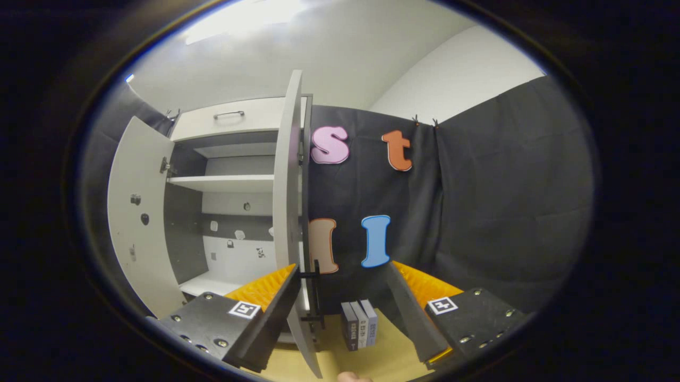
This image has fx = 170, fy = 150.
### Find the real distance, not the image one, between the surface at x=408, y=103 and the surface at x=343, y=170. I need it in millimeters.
1170

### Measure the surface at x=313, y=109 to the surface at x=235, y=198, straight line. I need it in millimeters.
695

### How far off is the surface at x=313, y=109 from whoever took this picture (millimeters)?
872

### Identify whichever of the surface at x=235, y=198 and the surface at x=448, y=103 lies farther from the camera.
surface at x=448, y=103

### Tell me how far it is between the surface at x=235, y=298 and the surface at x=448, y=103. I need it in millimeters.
1448

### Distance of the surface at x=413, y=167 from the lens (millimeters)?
885

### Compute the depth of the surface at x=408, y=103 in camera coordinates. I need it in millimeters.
1306

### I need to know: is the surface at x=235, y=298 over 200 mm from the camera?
no

